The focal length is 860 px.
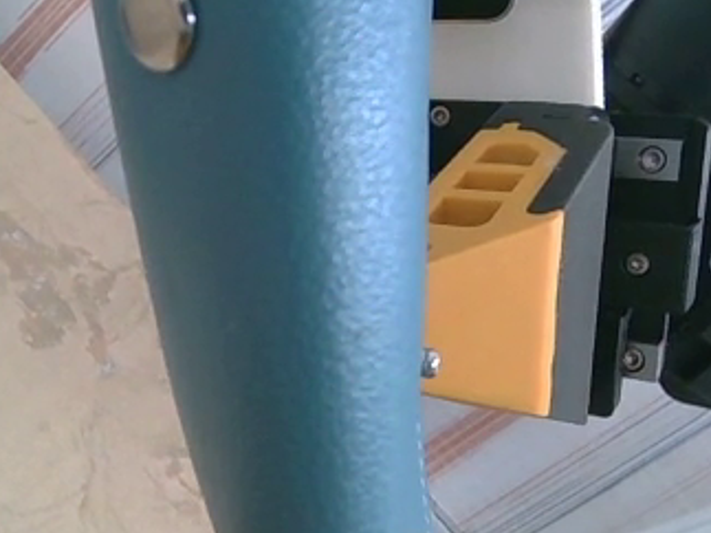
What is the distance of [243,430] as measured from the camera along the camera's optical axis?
0.053 metres

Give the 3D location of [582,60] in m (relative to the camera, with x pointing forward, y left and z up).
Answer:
(0.195, -0.051, 0.046)

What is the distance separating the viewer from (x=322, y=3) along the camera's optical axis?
4.8cm

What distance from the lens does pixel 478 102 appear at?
0.656 feet

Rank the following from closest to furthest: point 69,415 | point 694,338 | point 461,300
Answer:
1. point 461,300
2. point 694,338
3. point 69,415

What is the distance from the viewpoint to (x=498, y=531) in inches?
32.62

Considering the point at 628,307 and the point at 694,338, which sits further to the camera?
the point at 694,338

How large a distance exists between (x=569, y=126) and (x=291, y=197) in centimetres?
13.7

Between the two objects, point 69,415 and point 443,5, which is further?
point 69,415

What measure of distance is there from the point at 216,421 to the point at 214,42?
23 millimetres

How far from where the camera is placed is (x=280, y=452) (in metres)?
0.053

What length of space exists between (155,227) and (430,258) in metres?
0.085

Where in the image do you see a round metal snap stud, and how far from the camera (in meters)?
(159, 14), 0.048 meters

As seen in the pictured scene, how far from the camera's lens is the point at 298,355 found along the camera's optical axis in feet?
0.169

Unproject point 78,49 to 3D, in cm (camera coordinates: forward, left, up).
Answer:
(73.8, 24.3, 18.9)

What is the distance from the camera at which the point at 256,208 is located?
5.0cm

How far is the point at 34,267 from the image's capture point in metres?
0.543

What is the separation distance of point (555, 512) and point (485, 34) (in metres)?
0.698
